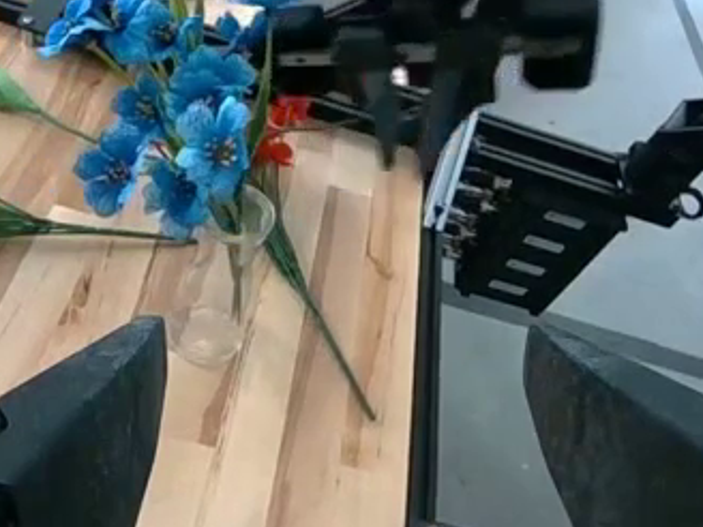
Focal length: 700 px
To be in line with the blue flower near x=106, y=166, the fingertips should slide 3.2 inches left.
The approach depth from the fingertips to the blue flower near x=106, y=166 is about 6.3 inches.
